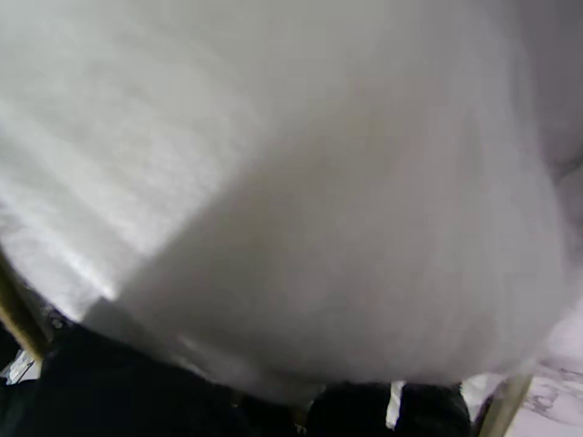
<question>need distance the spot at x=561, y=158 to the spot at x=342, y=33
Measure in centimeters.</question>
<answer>about 8cm</answer>
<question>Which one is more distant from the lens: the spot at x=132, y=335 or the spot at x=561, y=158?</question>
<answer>the spot at x=561, y=158</answer>
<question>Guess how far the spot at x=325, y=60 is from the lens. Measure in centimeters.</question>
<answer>about 7cm</answer>
